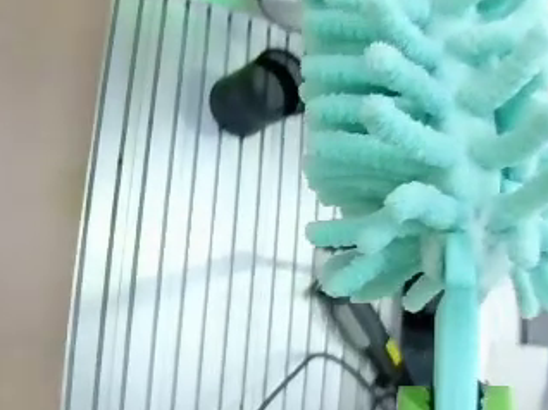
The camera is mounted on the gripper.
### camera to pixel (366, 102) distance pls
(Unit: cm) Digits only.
13.9

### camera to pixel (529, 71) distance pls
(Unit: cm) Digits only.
14.3

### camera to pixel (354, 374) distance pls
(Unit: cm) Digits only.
65.9

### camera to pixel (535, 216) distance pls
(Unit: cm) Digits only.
14.2

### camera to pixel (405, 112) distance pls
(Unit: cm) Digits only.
14.7

